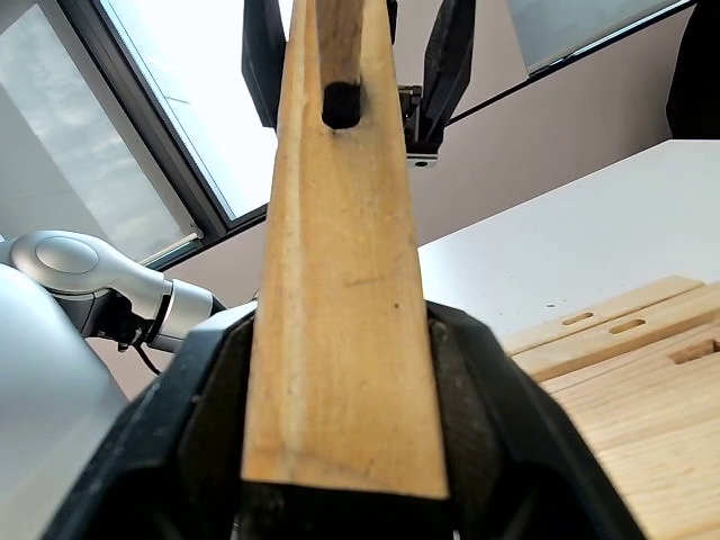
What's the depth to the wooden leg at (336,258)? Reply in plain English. Somewhere near 8.0 centimetres.
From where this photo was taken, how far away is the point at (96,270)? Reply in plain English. About 28.7 centimetres.
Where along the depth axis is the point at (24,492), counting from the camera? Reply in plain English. It's about 18.7 centimetres away.
